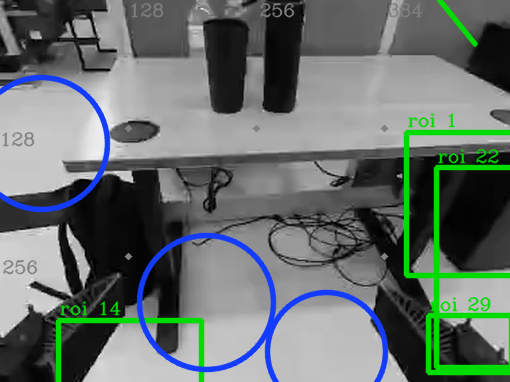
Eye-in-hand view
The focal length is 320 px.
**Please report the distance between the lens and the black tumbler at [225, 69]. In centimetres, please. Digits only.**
63.1

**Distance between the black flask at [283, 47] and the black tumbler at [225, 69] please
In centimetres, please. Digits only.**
11.8

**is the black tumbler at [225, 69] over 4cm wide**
Yes

